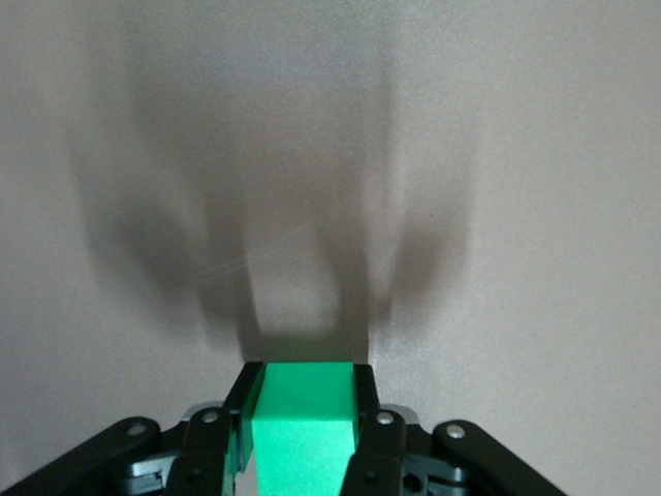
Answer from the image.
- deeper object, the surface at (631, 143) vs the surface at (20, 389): the surface at (20, 389)
